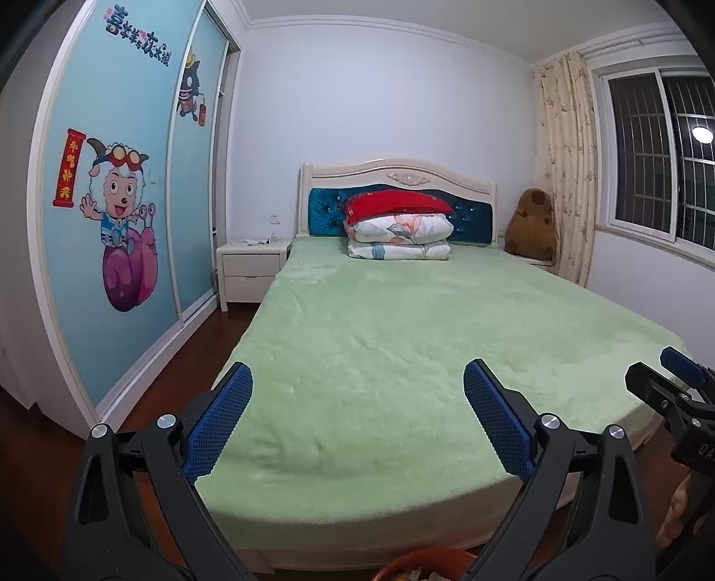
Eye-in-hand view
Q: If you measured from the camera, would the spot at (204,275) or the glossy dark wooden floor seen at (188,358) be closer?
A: the glossy dark wooden floor seen at (188,358)
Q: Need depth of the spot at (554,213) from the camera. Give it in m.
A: around 2.08 metres
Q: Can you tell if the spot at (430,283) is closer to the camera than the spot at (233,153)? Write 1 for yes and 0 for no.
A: 1
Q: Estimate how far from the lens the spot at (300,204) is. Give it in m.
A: around 2.11 metres
